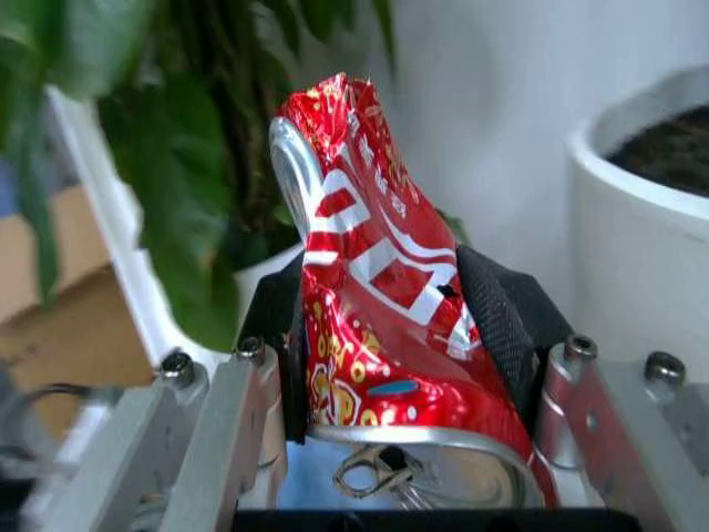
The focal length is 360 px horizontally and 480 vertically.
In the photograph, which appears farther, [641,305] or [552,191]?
[552,191]

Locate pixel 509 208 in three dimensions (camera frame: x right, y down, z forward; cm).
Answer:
(35.7, -10.2, 81.1)

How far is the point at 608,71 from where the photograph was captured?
60.7cm

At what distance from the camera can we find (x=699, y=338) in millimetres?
203

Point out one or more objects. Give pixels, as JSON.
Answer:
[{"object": "crushed red can", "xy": [370, 300]}]

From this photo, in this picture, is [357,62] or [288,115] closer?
[288,115]

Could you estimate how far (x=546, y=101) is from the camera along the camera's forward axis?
27.05 inches

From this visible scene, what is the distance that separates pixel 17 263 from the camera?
90.2 cm

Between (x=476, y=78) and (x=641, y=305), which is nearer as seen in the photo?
(x=641, y=305)

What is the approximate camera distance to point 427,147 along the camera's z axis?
89.5 centimetres

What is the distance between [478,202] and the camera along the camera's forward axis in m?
0.857

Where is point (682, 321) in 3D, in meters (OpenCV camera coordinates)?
(0.196, 0.024, 0.210)

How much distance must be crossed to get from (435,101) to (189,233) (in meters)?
0.635

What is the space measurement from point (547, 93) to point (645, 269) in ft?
1.805

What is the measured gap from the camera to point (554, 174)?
72.2 cm

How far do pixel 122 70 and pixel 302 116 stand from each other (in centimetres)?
23.1

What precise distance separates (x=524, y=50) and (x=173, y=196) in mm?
653

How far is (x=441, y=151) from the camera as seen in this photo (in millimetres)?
873
